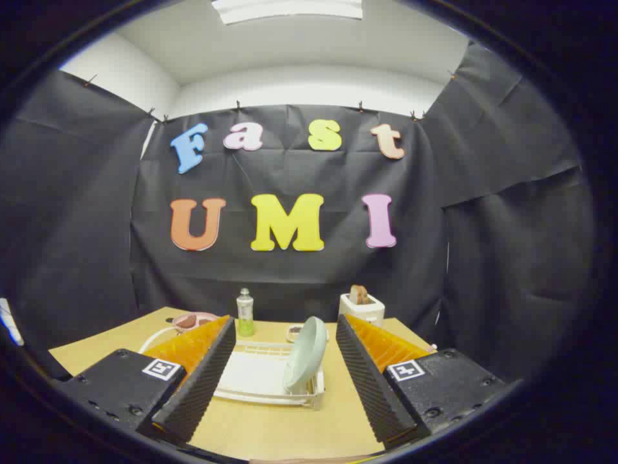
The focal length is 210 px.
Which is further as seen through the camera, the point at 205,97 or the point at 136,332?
the point at 205,97

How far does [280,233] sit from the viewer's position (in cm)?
100.2

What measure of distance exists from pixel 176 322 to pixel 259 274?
1.585ft

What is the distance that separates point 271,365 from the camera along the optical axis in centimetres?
44.1

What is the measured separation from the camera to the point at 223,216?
0.974m

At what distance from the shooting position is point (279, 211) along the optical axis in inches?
40.02

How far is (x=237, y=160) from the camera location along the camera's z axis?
101.8 cm

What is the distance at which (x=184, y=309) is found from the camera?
85.6cm

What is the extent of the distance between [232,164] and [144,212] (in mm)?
569

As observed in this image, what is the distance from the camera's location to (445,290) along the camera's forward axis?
36.43 inches

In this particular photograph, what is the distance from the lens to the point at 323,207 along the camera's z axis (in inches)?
40.95

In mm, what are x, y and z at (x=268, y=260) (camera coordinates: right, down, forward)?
(-192, 158, 978)

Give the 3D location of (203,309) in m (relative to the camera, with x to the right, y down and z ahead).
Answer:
(-0.527, 0.447, 0.882)

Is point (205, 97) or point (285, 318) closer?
point (285, 318)

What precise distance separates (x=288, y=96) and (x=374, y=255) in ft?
4.227

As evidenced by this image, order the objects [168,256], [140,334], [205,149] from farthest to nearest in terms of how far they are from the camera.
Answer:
[205,149] → [168,256] → [140,334]

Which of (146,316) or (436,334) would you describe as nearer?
(146,316)

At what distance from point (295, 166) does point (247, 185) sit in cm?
27.7

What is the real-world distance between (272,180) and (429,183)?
2.993 feet

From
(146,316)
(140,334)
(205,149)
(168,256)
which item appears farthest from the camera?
(205,149)

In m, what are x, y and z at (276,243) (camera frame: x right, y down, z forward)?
(-0.156, 0.066, 0.994)

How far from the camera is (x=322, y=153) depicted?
107.9 centimetres

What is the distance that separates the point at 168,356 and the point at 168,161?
1290 mm
